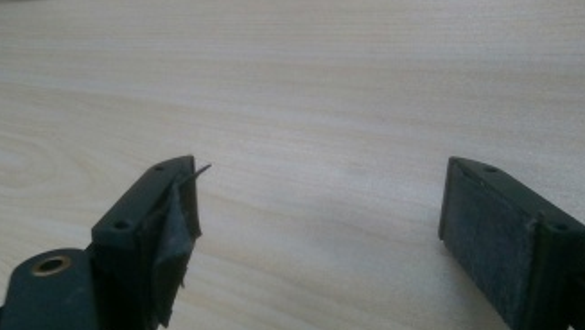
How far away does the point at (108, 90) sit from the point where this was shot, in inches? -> I'd say 8.1 inches.
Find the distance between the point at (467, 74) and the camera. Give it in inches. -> Depth: 5.5 inches.
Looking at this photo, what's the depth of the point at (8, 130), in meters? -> It's 0.223 meters away.
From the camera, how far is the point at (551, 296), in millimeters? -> Close to 68 millimeters.
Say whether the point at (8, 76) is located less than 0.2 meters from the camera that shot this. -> Nope.
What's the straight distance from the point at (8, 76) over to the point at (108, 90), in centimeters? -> 10.1 centimeters or so.
